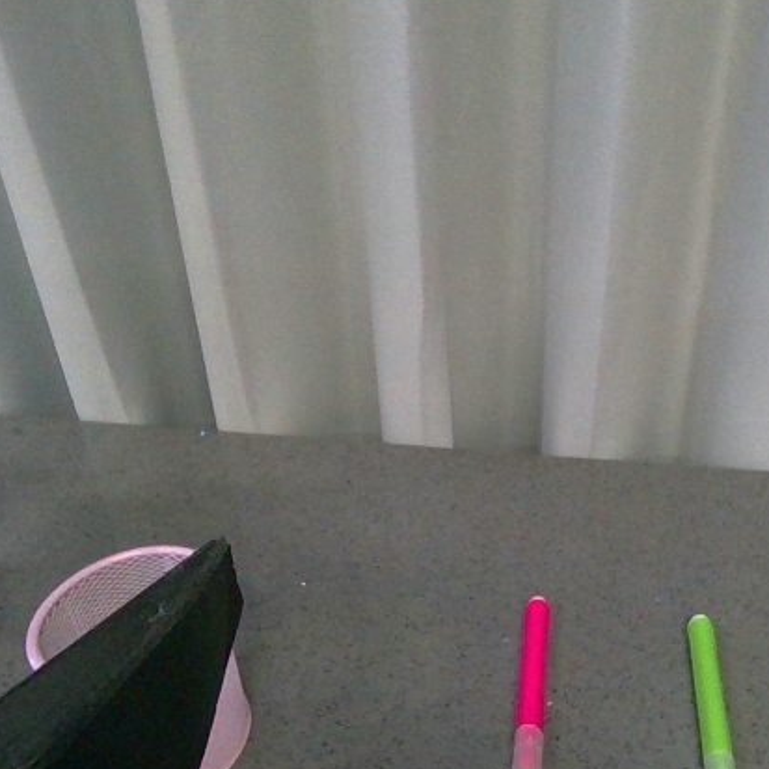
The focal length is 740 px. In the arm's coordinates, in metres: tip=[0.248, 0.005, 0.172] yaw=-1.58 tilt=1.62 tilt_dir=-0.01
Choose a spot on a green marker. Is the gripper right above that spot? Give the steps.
Green marker: at (712, 712)
Going straight down, the gripper lands: below the picture
Offset right in the picture ≈ 0.113 m
Offset up in the picture ≈ 0.198 m
Picture right, in the arm's axes = (cos(yaw), sin(yaw)) = (cos(-1.58), sin(-1.58)) = (-0.009, -1.000)
Picture up, in the arm's axes = (-sin(yaw), cos(yaw)) = (1.000, -0.009)
Move = offset right · picture right + offset up · picture up = 0.113 · (-0.009, -1.000) + 0.198 · (1.000, -0.009) = (0.197, -0.115) m
Goal = tip + move = (0.248, 0.005) + (0.197, -0.115) = (0.445, -0.110) m
Distance to move = √(0.197² + (-0.115)²) = 0.228 m
Lined up (within 0.02 m)? 0.228 ≥ 0.02, so no
